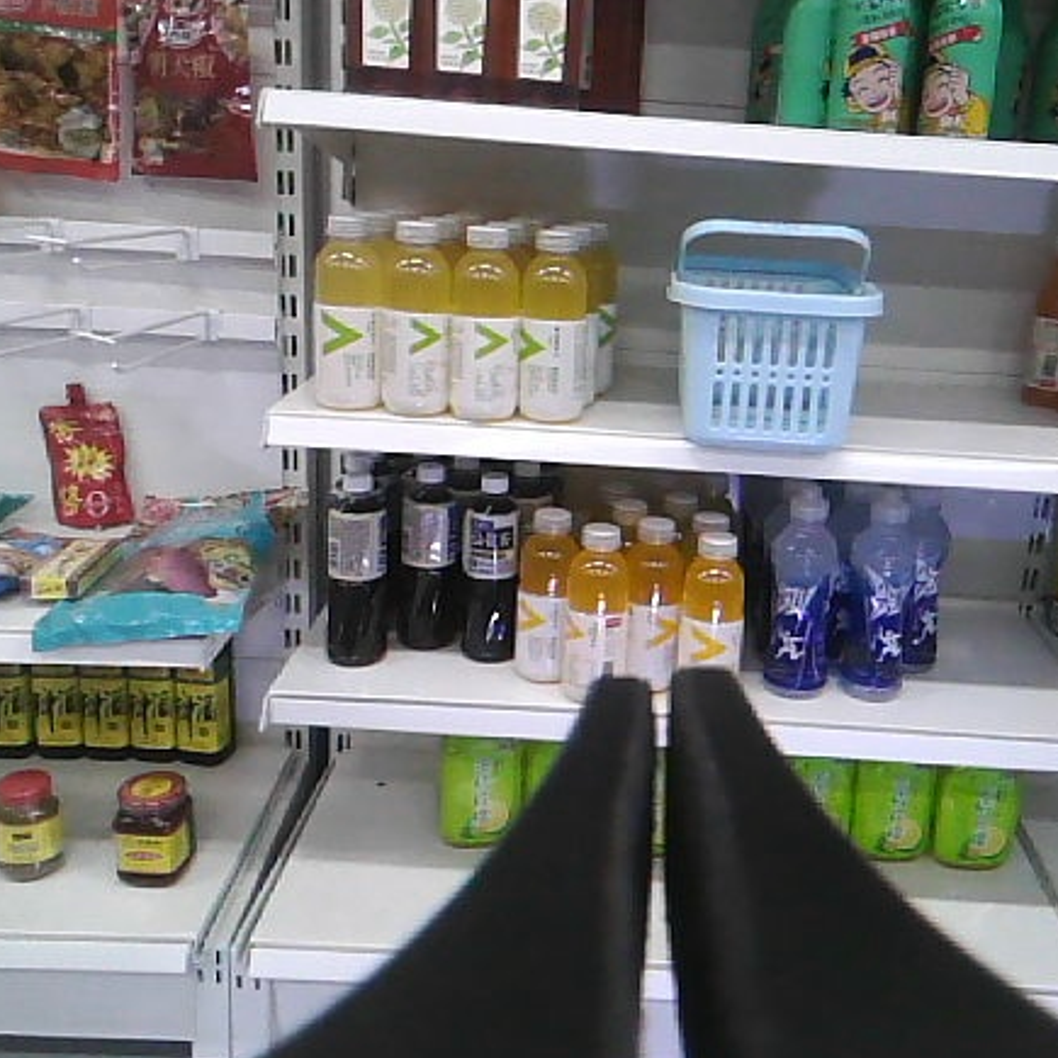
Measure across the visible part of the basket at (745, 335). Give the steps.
True size ≈ 16.8 cm
Edge pixels: (679, 332), (864, 342)
Apparent size = √((864 − 679)² + (342 − 332)²) = 185 px
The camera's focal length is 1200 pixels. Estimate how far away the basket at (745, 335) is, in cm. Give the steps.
Distance = focal length × true size ÷ apparent size = 1200 × 16.8 ÷ 185 = 109.0 cm
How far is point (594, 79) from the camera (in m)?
1.305
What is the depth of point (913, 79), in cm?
114.2
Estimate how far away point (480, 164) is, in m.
1.424
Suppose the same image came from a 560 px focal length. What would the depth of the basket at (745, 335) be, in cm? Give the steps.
Distance = focal length × true size ÷ apparent size = 560 × 16.8 ÷ 185 = 50.9 cm
